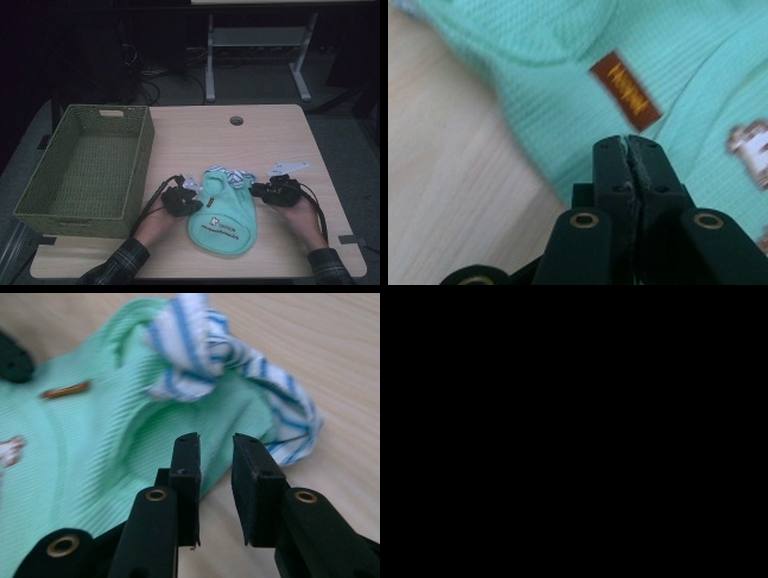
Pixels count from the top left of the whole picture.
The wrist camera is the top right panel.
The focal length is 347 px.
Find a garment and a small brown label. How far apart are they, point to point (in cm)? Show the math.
Garment: pixel (766, 55), depth: about 11.6 cm
Small brown label: pixel (624, 101), depth: about 10.4 cm
Gap in the image plane: about 5.2 cm
Depth gap = 11.6 - 10.4 = 1.2 cm
Distance = sqrt(gap in the image plane^2 + depth gap^2) = sqrt(5.2^2 + 1.2^2) = 5.3 cm
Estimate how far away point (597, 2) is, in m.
0.110
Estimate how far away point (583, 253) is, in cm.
6.1
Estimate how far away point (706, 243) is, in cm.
6.4
